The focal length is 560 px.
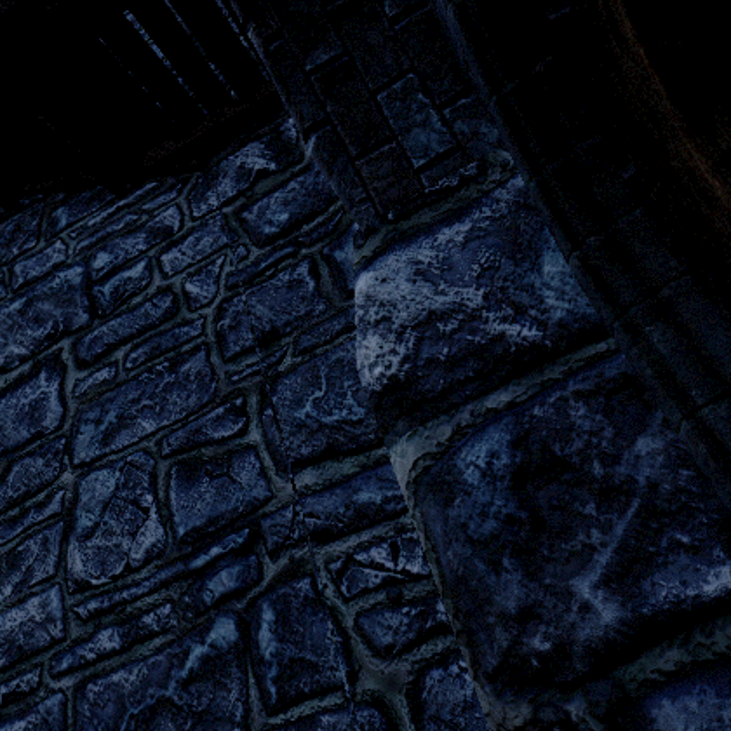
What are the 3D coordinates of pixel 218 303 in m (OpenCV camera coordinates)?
(-1.08, -0.47, 4.26)

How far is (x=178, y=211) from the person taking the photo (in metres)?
4.89

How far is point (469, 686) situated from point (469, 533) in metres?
1.71

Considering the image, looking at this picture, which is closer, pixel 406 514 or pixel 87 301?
pixel 406 514

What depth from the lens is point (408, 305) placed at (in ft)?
5.38

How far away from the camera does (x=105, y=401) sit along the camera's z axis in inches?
169

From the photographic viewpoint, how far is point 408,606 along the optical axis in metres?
2.86

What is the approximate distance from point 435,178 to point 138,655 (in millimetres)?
3167

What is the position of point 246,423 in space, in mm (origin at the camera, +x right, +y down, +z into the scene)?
(-762, 372, 3719)

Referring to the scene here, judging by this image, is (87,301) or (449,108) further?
(87,301)

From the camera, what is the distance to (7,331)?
16.8 ft

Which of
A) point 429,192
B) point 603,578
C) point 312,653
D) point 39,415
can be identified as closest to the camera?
point 603,578

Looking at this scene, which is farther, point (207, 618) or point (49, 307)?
point (49, 307)

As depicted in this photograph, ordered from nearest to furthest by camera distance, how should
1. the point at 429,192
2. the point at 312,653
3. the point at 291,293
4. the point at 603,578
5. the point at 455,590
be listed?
the point at 603,578 < the point at 455,590 < the point at 429,192 < the point at 312,653 < the point at 291,293

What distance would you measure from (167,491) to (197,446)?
1.10 ft

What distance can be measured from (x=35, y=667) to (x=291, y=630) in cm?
176

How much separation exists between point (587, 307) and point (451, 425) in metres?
0.47

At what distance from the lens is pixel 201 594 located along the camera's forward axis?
11.0ft

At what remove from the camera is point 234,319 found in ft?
13.6

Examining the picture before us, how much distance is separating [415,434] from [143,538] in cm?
282

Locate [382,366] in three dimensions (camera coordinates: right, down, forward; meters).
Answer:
(0.05, 0.00, 1.62)

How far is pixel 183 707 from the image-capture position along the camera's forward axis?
313 cm

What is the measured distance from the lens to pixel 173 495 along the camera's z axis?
3.72 meters
